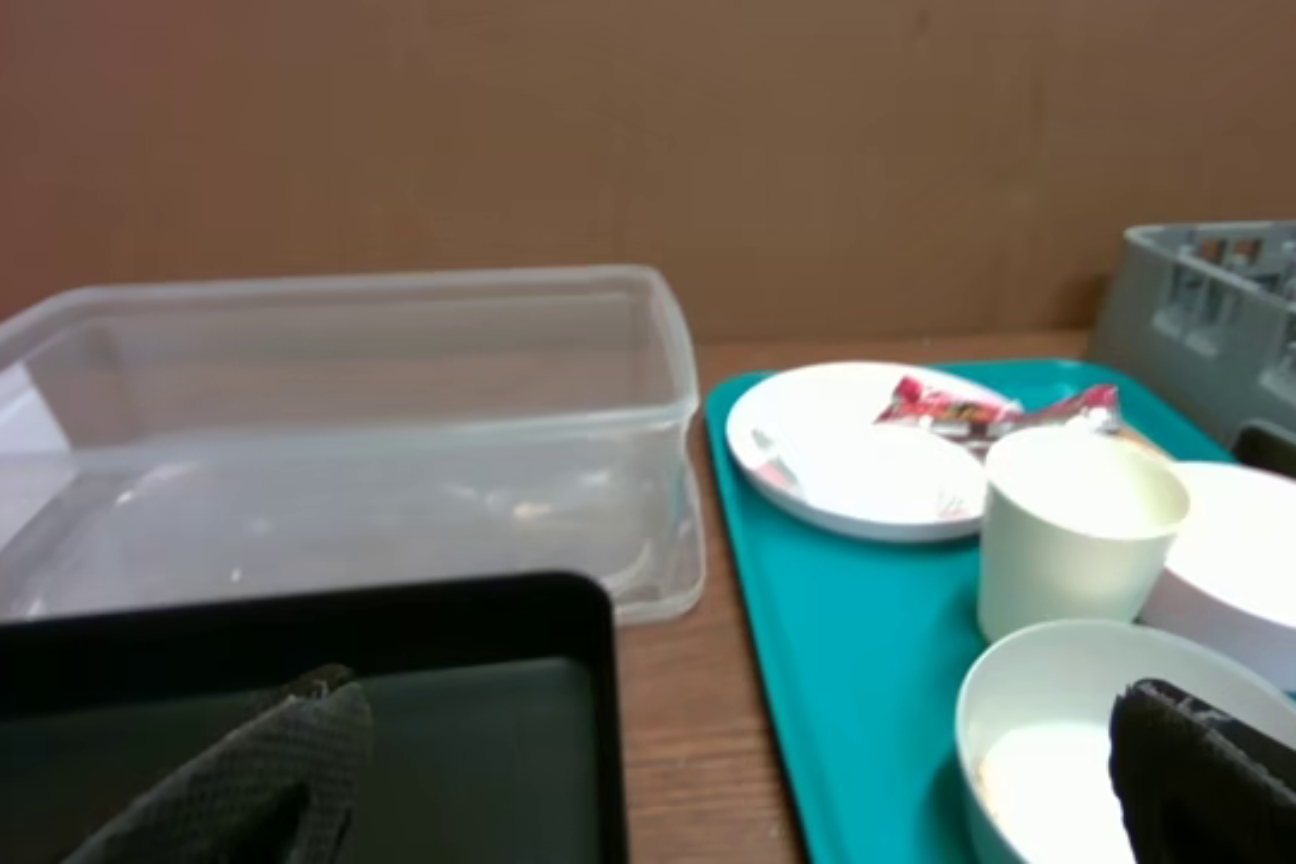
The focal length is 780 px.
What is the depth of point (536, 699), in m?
0.311
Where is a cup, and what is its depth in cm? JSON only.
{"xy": [1086, 488], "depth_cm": 33.0}
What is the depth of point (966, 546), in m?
0.401
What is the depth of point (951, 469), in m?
0.434
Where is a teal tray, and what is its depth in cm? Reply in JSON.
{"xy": [862, 608], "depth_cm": 35.9}
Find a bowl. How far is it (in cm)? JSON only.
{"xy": [1047, 680], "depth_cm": 28.9}
